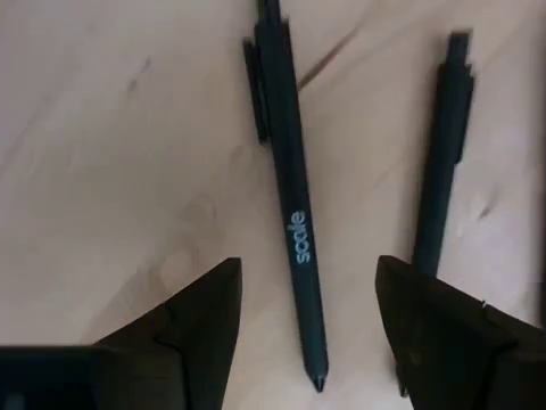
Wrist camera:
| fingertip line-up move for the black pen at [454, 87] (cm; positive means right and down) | (5.4, -5.2) |
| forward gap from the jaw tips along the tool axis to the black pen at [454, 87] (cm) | 3.6 |
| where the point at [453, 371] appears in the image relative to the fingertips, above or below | below |
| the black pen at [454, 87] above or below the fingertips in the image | above |
